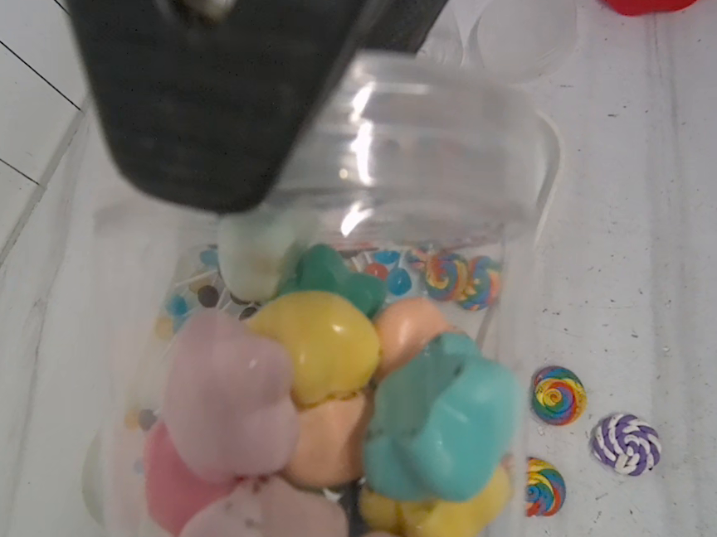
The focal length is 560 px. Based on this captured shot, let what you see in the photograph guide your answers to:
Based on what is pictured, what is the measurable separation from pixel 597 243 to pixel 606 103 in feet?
0.251

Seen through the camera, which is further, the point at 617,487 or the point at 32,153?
the point at 32,153

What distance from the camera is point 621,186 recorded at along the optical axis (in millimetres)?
301

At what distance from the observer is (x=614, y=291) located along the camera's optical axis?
28.2 cm

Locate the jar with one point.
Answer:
(435,159)

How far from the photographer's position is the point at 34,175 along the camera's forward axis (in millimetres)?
493

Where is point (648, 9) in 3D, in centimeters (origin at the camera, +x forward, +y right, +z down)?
(33.0, 15.5, -13.0)

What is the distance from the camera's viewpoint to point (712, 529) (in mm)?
236

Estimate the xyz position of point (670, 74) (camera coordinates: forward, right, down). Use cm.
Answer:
(31.5, 16.0, -9.3)

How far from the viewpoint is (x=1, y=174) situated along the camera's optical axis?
1.543ft

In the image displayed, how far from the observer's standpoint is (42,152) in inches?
19.45

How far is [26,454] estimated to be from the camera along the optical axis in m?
0.361

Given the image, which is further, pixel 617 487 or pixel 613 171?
pixel 613 171

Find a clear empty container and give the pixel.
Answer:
(526, 31)

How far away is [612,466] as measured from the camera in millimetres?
253

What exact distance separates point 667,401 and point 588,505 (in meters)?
0.056

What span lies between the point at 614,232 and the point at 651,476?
110mm

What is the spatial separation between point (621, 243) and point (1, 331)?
1.404ft

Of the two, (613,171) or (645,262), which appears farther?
(613,171)
